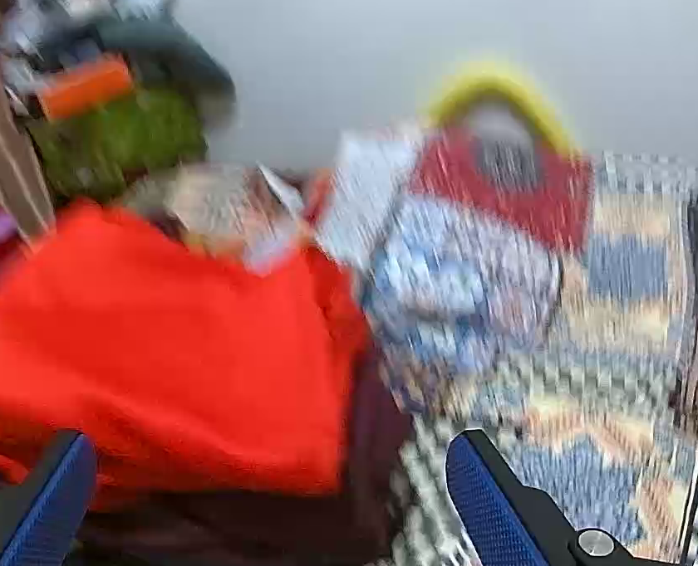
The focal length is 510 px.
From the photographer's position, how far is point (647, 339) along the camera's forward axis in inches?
19.52

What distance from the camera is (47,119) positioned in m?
1.386

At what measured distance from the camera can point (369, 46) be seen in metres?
1.422

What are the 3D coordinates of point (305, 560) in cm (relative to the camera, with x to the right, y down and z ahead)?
(-2.1, 16.8, 27.5)

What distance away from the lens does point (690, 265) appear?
547mm

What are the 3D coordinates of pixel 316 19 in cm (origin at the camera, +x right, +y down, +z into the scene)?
(-7.5, -81.5, 142.4)

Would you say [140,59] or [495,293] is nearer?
[495,293]

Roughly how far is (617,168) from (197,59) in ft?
4.357

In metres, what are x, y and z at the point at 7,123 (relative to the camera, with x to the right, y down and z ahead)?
(-1.169, -0.586, 1.425)

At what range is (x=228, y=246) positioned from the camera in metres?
0.963

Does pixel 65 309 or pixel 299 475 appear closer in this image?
pixel 299 475

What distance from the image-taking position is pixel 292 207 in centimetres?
101.4

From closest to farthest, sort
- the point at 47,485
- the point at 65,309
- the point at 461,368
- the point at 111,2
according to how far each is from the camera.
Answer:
the point at 47,485, the point at 65,309, the point at 461,368, the point at 111,2

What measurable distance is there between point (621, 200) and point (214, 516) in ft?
2.229

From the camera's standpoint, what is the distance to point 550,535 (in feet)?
0.285

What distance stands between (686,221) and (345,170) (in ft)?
1.646

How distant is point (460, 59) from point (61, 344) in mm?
1376

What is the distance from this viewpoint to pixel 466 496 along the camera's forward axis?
4.60 inches

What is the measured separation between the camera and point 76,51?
1.241m

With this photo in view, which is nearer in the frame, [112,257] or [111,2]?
[112,257]

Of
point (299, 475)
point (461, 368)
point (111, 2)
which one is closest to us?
point (299, 475)

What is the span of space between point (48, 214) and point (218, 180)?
0.932 m

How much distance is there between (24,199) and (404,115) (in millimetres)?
1340
